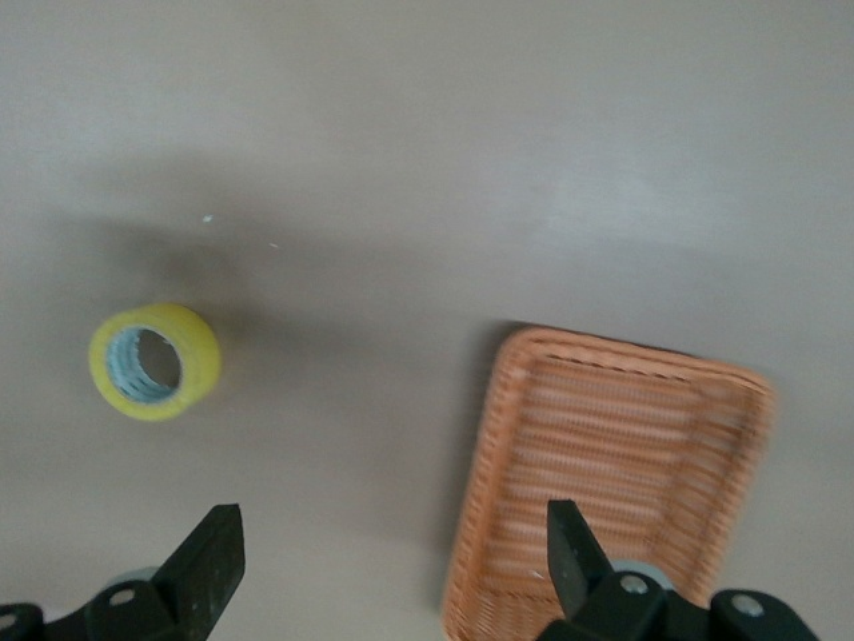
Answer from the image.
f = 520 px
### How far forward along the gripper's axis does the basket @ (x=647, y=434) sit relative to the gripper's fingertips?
33.9 cm.

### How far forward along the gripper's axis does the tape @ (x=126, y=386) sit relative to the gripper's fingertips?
34.0 cm.

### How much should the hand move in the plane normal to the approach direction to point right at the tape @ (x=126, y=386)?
28.5 cm left / 4.2 cm down.

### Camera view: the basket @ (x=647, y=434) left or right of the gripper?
Right.

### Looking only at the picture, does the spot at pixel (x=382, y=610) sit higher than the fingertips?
No.

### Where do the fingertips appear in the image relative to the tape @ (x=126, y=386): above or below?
Below.

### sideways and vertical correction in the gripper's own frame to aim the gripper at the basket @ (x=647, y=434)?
23.1 cm right / 9.2 cm down.

